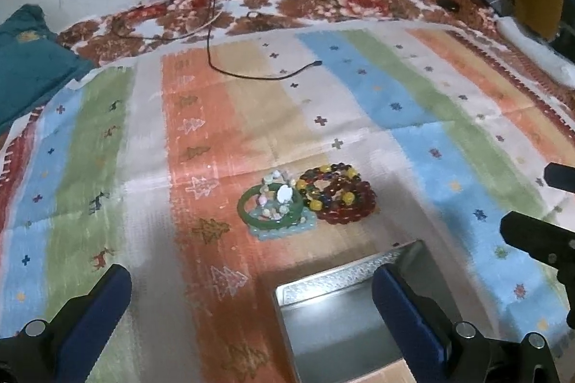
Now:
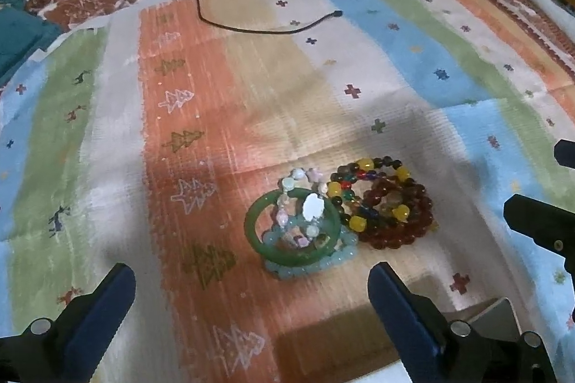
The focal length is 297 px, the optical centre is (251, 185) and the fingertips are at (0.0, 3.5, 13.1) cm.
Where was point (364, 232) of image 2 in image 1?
[320, 211]
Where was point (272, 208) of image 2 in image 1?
[257, 196]
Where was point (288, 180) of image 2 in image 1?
[268, 177]
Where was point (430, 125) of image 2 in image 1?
[378, 141]
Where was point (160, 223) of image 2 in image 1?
[177, 204]
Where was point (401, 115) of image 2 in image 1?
[356, 136]
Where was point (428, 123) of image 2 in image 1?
[376, 140]
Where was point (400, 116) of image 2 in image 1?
[354, 137]
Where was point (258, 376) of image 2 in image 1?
[241, 302]
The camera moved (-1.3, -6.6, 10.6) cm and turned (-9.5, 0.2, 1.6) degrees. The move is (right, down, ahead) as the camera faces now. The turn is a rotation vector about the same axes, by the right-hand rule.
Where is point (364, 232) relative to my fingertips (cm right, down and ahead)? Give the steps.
Same point in image 1: (320, 211)
Lens distortion: small
With the camera's turn undone = (320, 211) rotated by (9.5, -0.2, -1.6) degrees = (319, 160)
Disparity in y = 160 − 232 = -72 px
Pixels from centre = 160 − 185 = -25 px
Depth = (focal length × move down − pixels from centre × move ahead) ÷ disparity = (297 × (-6.6) − (-25) × 10.6) ÷ (-72) = (-1960.2 − (-265)) ÷ (-72) = -1695.2 ÷ (-72) = 23.5 cm
Right of the camera ≈ 9.5 cm
Down from the camera ≈ 4.0 cm
From the fingertips = (right, down, depth) − fingertips = (9.5, 4.0, 23.5) − (0.0, 3.5, 13.1) = (9.5, 0.5, 10.4) cm
Between the fingers? no
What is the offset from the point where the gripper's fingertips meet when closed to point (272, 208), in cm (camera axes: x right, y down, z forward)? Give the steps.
Same point in image 1: (257, 196)
Lens distortion: small
With the camera's turn undone = (257, 196) rotated by (9.5, -0.2, -1.6) degrees = (256, 146)
Disparity in y = 146 − 208 = -62 px
Pixels from centre = 146 − 185 = -39 px
Depth = (focal length × move down − pixels from centre × move ahead) ÷ disparity = (297 × (-6.6) − (-39) × 10.6) ÷ (-62) = (-1960.2 − (-413.4)) ÷ (-62) = -1546.8 ÷ (-62) = 24.9 cm
Right of the camera = (x − centre x) × depth ÷ focal length = (272 − 251) × 24.9 ÷ 297 = 1.8 cm
Down from the camera = (y − centre y) × depth ÷ focal length = (208 − 185) × 24.9 ÷ 297 = 1.9 cm
From the fingertips = (right, down, depth) − fingertips = (1.8, 1.9, 24.9) − (0.0, 3.5, 13.1) = (1.8, -1.6, 11.8) cm
Between the fingers? no
